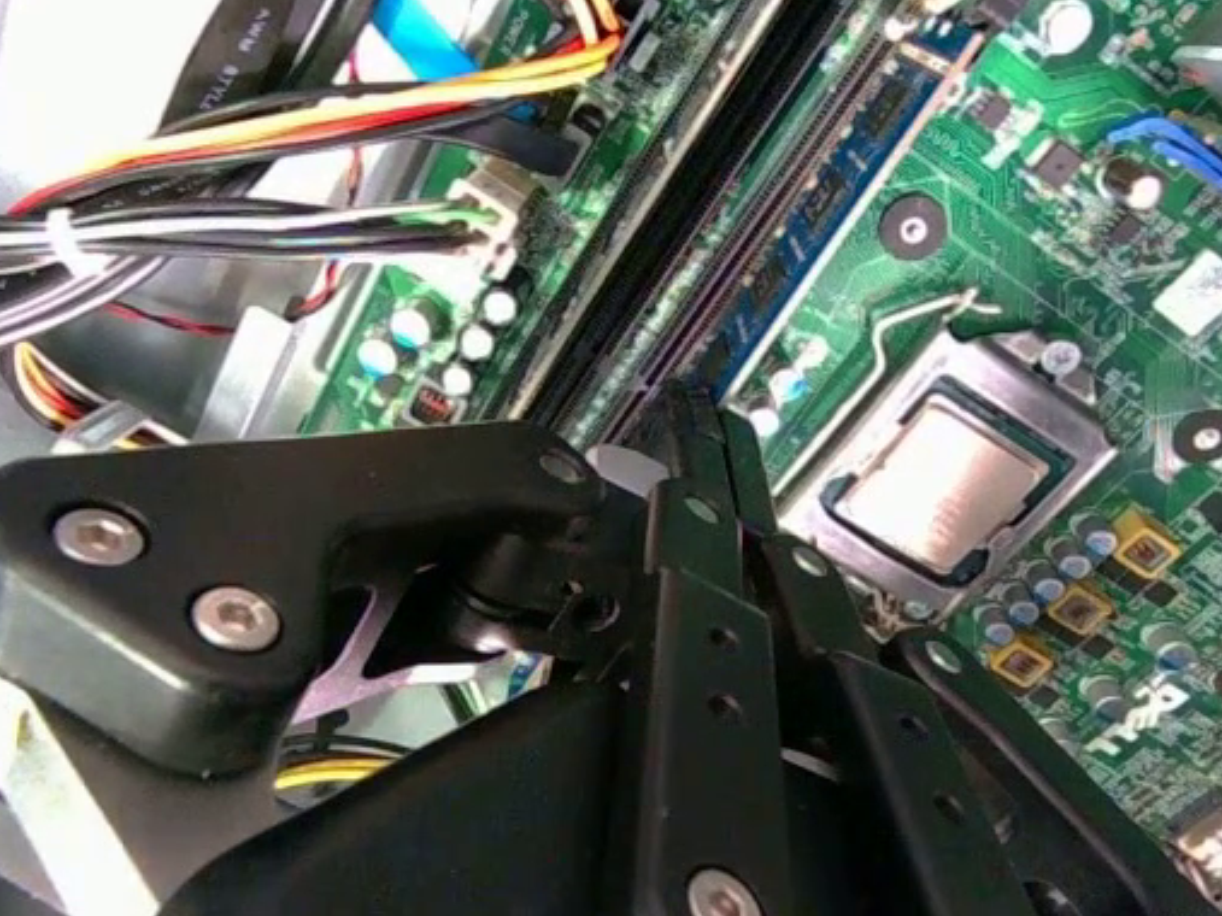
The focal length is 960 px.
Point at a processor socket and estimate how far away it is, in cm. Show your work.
Position in the image: (948, 480)
Edge pixels: (889, 548), (994, 432)
Size in pixels = √((994 - 889)² + (548 - 432)²) = 156 px
Actual size ≈ 3.2 cm
Depth = focal length × actual size / size in pixels = 960 × 3.2 / 156 = 19.7 cm
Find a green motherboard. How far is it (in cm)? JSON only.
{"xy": [1206, 565], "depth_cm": 20.5}
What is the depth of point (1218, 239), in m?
0.17
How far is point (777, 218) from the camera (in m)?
0.17
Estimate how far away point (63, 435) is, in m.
0.18
